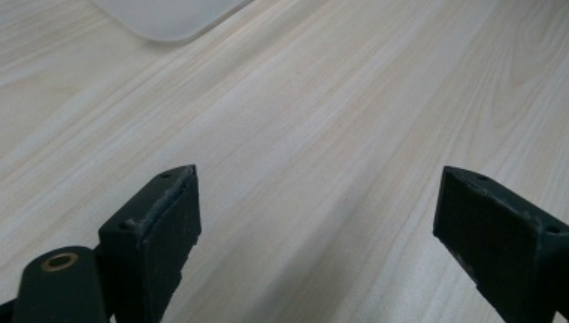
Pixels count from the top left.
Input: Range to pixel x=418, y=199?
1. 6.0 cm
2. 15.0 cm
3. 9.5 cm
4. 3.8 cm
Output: 2
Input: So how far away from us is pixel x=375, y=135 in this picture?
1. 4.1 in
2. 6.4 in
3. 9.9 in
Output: 2
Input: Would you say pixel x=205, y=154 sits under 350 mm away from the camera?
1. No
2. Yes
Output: 2
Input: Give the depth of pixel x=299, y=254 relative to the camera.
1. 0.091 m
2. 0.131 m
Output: 2
